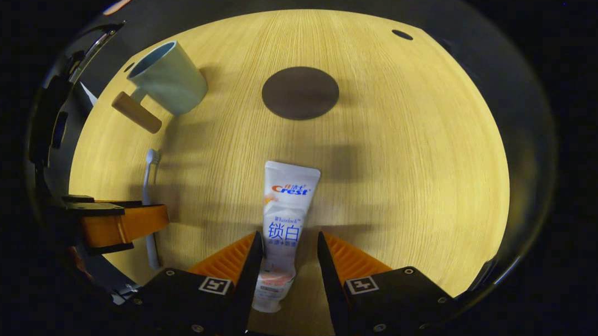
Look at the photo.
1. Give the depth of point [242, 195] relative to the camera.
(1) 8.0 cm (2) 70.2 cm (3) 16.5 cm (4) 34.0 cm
3
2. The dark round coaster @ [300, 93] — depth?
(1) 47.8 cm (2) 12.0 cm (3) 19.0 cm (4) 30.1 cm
3
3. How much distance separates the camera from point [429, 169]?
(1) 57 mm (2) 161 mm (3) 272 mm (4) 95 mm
2
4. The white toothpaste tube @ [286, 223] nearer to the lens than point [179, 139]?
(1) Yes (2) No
1
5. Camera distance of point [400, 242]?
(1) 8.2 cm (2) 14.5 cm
2
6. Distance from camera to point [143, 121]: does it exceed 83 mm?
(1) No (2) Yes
2
